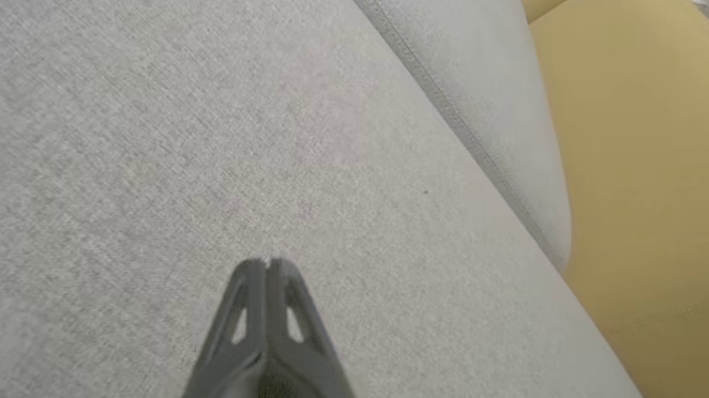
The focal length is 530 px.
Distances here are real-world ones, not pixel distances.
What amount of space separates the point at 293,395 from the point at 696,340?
0.79m

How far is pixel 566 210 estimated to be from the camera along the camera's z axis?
808 millimetres

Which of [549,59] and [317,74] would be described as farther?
[549,59]

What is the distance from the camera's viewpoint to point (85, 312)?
0.12 meters

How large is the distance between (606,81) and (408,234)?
40.91 inches

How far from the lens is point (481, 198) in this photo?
40.0 centimetres

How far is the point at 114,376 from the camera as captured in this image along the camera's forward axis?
12.4 centimetres

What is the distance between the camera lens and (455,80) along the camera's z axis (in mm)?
636

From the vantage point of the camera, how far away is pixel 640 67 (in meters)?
1.13

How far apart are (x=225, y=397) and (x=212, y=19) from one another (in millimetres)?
187

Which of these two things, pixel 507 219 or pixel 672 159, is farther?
pixel 672 159

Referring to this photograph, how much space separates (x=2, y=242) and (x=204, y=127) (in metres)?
0.09

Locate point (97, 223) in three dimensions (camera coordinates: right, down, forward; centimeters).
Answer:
(-7.1, 0.6, 13.6)

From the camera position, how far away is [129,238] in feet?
0.47

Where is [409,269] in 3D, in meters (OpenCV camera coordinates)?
(0.025, 0.034, 0.257)

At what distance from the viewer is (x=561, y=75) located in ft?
4.22

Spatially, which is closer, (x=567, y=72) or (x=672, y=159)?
(x=672, y=159)

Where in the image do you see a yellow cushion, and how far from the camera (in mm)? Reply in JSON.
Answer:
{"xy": [703, 228], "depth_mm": 768}
